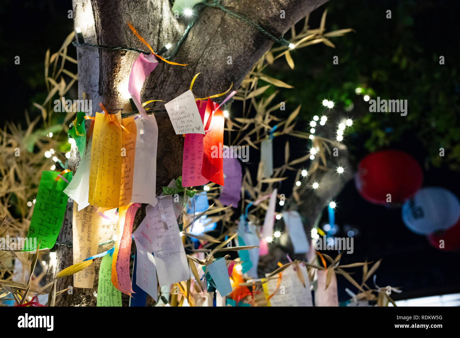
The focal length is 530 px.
[INFO] longest side of the handwritten note at (105, 162): 14 cm
[INFO] the pink paper strip at (194, 155) distance from lens: 85 cm
[INFO] the red paper lantern at (388, 176) measured width: 39 cm
[INFO] estimated width of the handwritten note at (105, 162): 4 cm
